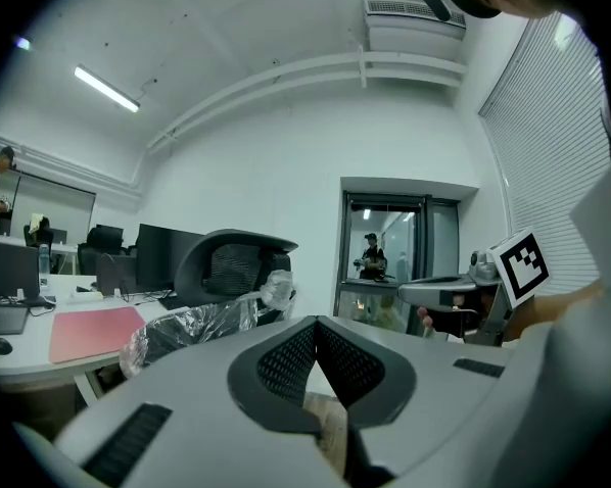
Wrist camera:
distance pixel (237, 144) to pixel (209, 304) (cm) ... 198.8
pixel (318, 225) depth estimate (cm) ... 116.6
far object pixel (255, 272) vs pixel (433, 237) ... pixel (433, 237)
